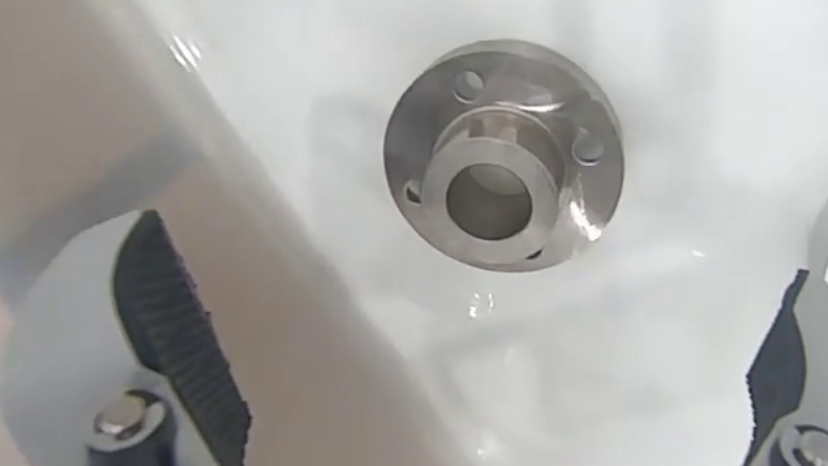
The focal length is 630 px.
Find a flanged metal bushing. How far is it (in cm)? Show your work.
Location: (505, 154)
Endpoints: (384, 155), (622, 155)
Size in pixels = 622 - 384 = 238 px
Actual size ≈ 5.4 cm
Distance from the camera = focal length × actual size / size in pixels = 630 × 5.4 / 238 = 14.3 cm
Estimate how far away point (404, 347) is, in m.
0.189
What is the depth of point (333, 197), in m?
0.167
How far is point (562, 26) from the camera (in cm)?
13.3
